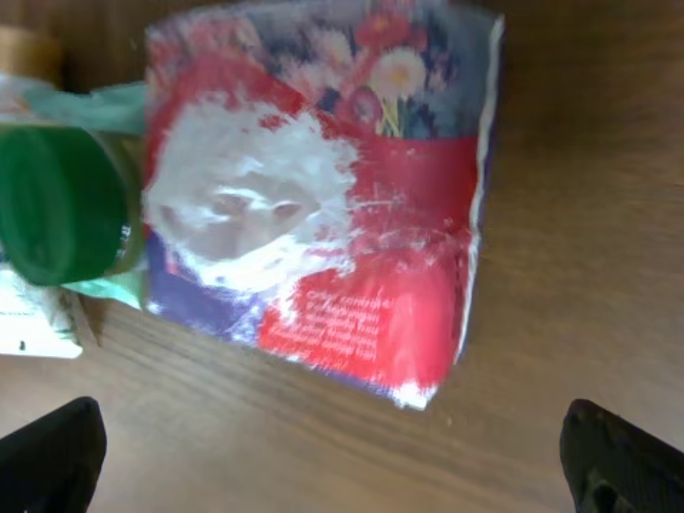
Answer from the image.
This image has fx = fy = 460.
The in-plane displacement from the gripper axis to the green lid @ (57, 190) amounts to 3.9 inches left and 0.9 inches up.
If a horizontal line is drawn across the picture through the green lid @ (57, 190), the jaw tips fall below it.
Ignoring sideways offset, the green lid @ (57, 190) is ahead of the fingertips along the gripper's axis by 3.6 inches.
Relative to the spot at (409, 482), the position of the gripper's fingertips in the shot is higher.
